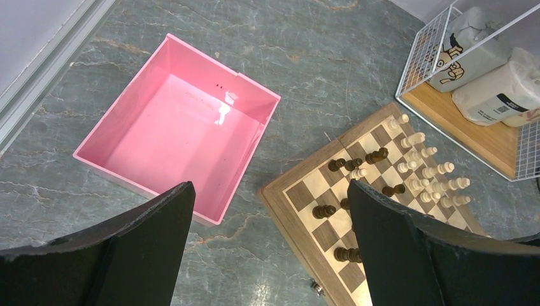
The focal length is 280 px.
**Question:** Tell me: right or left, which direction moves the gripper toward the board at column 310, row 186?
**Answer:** right

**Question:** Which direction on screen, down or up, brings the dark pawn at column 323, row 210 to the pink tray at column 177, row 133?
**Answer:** up

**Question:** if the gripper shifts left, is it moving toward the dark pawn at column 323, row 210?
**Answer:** no

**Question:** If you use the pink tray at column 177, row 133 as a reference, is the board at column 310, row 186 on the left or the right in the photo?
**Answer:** right

